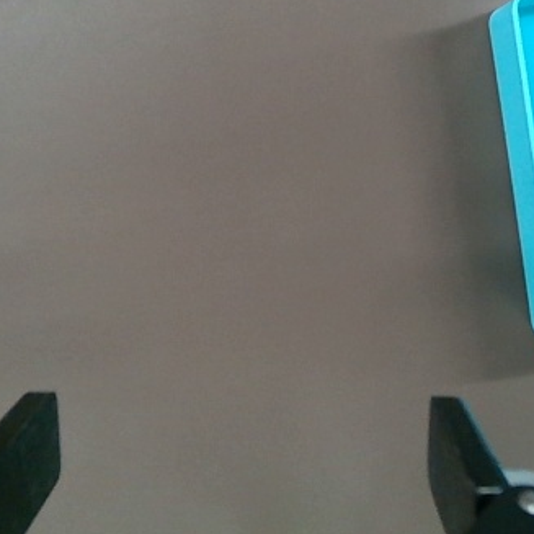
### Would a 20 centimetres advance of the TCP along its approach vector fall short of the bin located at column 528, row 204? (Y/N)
Y

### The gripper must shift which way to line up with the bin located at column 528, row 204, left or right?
Right

